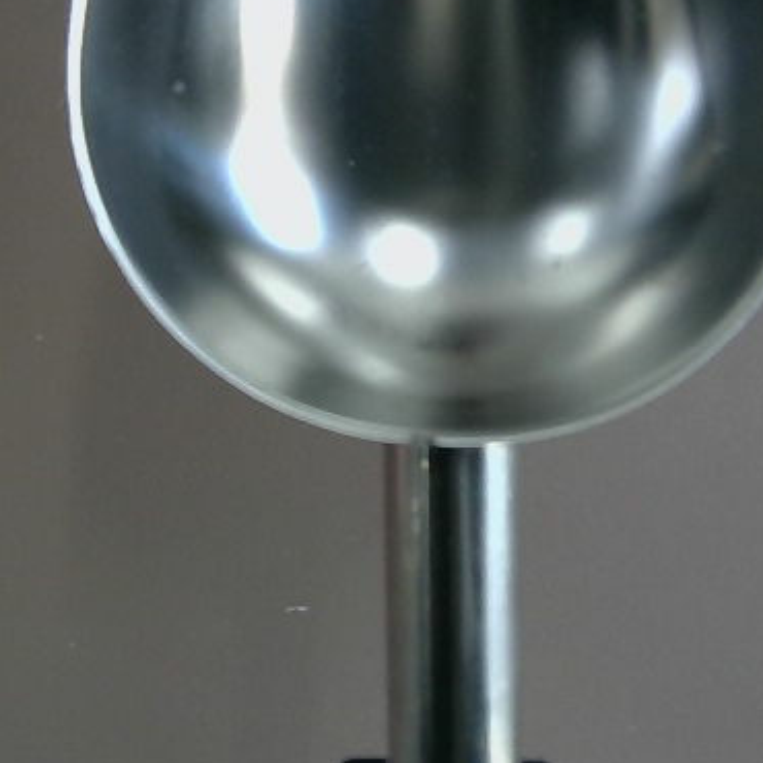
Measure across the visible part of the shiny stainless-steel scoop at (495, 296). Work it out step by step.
True span: about 8.4 cm
Opposite edges: (143, 296), (761, 296)
Apparent span = 761 - 143 = 618 px
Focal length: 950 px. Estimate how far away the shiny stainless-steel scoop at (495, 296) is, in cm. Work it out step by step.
Depth = focal length * true span / apparent span = 950 * 8.4 / 618 = 12.9 cm
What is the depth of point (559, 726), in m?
0.256
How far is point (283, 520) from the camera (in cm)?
24.9
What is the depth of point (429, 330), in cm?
12.3
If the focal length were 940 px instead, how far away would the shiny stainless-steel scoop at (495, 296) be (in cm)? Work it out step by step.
Depth = focal length * true span / apparent span = 940 * 8.4 / 618 = 12.8 cm
